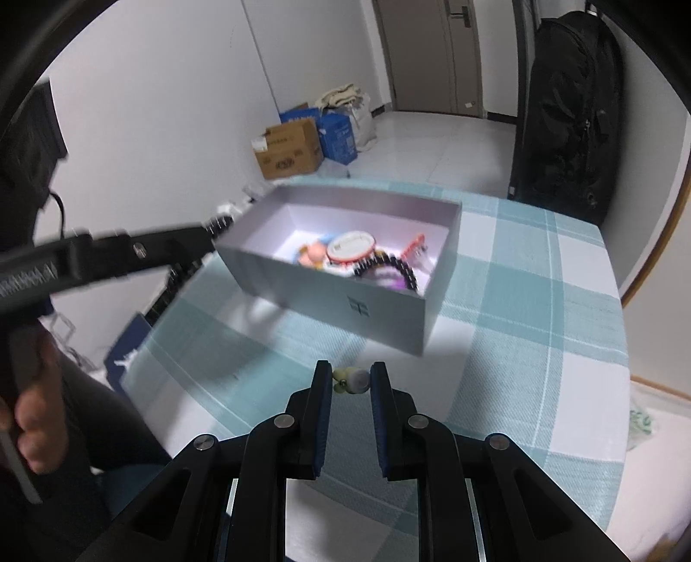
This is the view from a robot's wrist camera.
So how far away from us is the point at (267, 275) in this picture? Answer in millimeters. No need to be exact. About 192mm.
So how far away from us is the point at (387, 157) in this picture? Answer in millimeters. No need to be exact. About 1350mm.
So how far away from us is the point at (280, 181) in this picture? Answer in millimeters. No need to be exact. About 1084mm.
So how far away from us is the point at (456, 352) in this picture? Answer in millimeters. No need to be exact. About 170mm.
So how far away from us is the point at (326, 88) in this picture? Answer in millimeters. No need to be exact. About 1334mm.
